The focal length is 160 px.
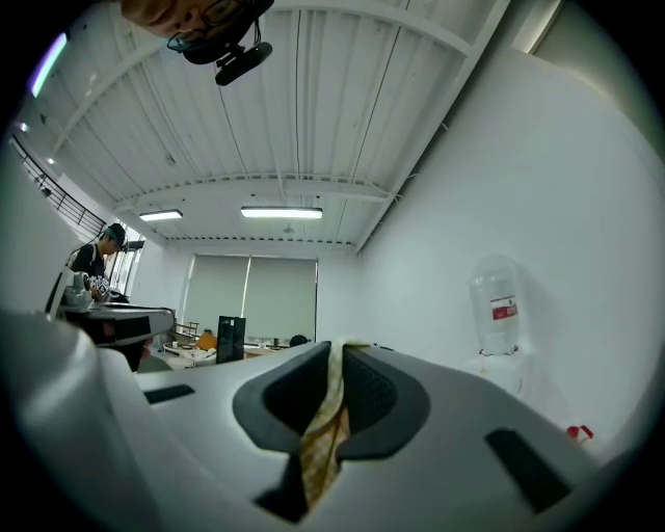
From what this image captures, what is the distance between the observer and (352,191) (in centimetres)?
213.7

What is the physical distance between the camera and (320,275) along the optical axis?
12.845 feet

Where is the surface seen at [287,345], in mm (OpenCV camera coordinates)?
(-1146, 1935, 3422)

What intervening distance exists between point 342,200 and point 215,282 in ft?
12.744

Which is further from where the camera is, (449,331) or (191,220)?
(191,220)

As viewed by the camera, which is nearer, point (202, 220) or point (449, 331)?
point (449, 331)

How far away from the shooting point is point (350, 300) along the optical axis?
3.754m

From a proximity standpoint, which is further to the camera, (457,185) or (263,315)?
(263,315)

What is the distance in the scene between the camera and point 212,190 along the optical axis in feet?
6.262

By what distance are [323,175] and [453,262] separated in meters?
1.931

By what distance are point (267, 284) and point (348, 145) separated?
11.423ft

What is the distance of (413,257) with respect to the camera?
1.851 metres

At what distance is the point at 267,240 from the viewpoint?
12.782ft

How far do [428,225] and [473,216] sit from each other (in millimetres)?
590

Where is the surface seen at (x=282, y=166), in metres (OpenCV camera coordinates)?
(-0.723, -1.336, 1.872)

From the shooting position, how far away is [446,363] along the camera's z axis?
1.100m

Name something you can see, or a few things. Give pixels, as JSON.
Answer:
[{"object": "cloth", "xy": [323, 427]}]

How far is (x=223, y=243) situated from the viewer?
376.0 cm
